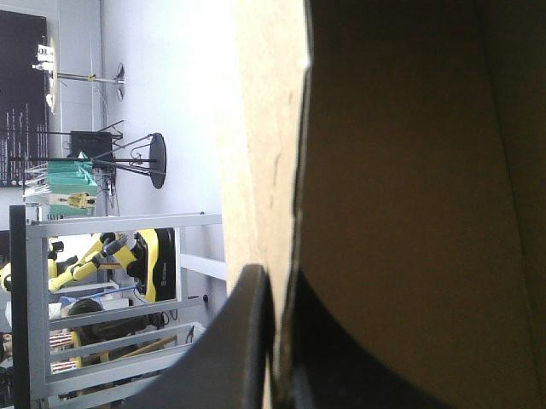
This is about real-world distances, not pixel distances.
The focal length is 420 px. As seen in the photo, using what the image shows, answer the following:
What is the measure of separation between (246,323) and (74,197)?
149.28 inches

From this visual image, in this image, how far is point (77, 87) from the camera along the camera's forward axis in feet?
17.257

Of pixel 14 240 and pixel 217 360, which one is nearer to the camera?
pixel 217 360

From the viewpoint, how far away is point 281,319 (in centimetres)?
8.8

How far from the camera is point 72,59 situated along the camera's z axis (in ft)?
17.336

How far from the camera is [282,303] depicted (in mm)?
92

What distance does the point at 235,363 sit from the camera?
2.77 inches

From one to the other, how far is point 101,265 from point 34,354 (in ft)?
6.557

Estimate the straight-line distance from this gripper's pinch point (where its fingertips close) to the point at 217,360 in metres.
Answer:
0.049

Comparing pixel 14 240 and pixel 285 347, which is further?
pixel 14 240

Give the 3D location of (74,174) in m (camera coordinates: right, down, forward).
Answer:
(-1.617, -0.076, 3.526)

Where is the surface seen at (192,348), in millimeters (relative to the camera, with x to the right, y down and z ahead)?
(-14, 30, 77)

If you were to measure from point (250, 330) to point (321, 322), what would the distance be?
1.4 centimetres

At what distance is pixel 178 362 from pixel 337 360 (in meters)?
0.027

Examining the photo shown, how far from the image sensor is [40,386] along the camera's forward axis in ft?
5.343

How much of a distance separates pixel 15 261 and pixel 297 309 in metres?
1.678

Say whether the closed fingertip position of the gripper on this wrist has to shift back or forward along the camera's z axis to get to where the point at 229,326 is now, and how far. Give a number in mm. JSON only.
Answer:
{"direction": "back", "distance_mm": 37}

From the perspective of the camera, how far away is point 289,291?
0.090 m

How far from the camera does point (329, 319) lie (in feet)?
0.282

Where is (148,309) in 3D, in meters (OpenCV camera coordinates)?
(-0.865, 0.908, 3.041)

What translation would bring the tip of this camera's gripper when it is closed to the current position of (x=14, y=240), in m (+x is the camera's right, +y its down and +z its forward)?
(-0.895, 0.170, 1.376)

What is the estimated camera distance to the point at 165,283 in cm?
336.1

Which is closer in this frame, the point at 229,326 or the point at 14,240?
the point at 229,326
